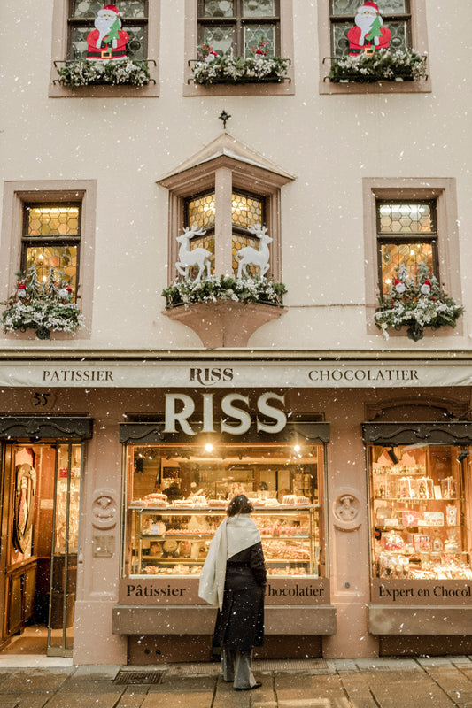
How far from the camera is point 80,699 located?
21.9ft

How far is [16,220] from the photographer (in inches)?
350

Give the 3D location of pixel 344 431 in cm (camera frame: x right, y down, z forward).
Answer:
(144, 103, 828)

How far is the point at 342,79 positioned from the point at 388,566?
6.76m

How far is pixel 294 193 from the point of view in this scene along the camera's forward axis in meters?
8.75

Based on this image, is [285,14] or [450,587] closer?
[450,587]

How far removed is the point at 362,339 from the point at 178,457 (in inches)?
116

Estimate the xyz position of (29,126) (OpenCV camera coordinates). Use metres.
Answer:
(-2.98, -3.29, 9.00)

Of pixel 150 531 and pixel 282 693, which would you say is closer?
pixel 282 693

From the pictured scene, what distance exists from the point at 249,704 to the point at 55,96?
27.1ft

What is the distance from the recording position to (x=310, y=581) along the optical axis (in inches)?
306

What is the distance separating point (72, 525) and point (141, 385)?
244cm

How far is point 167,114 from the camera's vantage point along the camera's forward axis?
29.4 ft

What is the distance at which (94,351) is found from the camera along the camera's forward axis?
7.73 metres

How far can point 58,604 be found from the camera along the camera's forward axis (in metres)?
8.52

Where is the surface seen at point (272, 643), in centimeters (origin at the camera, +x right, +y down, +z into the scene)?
(45, 363, 780)

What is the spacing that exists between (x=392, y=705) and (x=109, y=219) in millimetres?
6848

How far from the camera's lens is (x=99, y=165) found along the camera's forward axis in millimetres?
8867

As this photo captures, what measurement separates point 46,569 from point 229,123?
7.53 m

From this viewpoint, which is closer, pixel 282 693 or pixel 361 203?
pixel 282 693

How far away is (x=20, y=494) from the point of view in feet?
30.3
